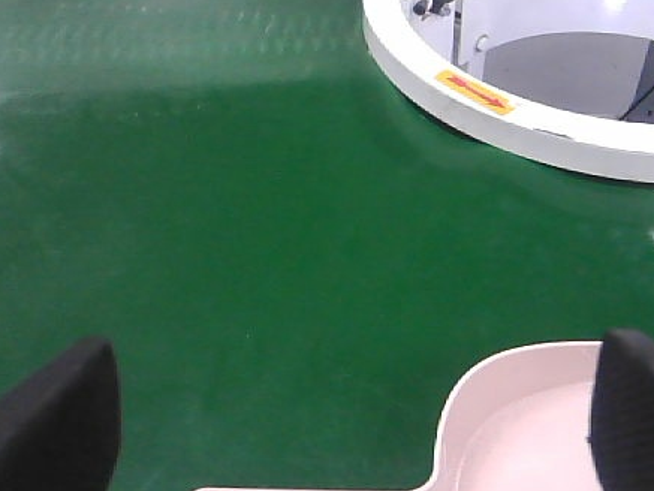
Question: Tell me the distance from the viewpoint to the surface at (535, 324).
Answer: Roughly 51.4 cm

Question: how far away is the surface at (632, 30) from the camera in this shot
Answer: Roughly 107.4 cm

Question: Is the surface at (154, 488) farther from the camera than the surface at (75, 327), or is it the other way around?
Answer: The surface at (75, 327)

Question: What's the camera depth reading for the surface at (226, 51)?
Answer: Roughly 78.2 cm

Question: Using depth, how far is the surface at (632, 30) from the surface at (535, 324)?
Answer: Roughly 74.2 cm

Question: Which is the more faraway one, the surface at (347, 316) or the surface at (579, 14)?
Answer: The surface at (579, 14)

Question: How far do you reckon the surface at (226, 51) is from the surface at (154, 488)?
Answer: Roughly 48.2 cm

